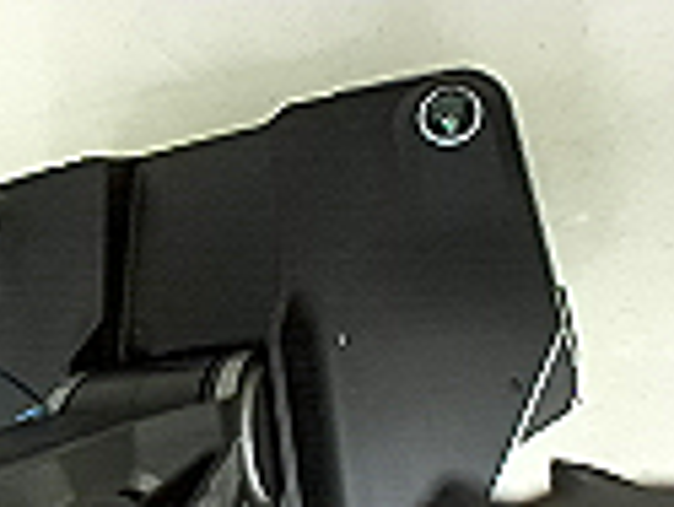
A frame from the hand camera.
### Compute the depth of the surface at (455, 391) in camera coordinates. In inches, please. No need to be exact. Number only.
15

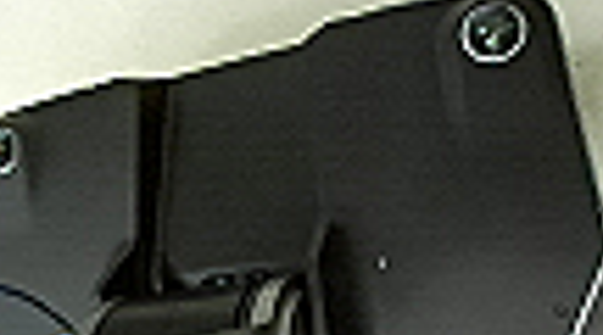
### Compute the depth of the surface at (449, 270) in camera coordinates. In inches, please. No need to be exact. Number only.
15

